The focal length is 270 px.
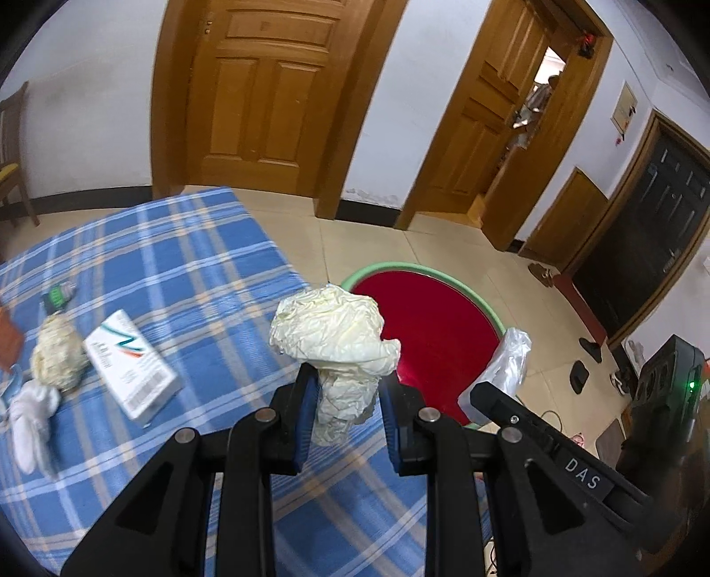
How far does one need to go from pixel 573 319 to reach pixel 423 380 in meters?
1.84

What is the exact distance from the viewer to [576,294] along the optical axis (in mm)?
1812

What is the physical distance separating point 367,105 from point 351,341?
119.3cm

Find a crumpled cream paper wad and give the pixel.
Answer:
(333,337)

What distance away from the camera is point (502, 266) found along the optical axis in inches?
65.48

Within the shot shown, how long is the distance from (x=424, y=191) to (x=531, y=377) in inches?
42.86

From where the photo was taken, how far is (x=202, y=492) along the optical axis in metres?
0.05

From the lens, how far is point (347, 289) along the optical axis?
30.7 cm

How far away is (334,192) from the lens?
1.28 metres

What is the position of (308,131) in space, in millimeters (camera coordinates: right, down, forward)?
(-222, -830, 1208)

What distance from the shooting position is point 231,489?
45 mm

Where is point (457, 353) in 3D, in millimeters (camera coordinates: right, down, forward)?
(171, 96, 412)

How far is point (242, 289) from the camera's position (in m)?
0.25

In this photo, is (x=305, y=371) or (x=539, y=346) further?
(x=539, y=346)

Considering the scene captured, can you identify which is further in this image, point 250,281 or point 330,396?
point 250,281

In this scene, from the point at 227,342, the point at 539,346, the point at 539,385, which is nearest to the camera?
the point at 227,342

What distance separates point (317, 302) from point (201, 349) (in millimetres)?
144

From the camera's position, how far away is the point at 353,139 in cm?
107.8
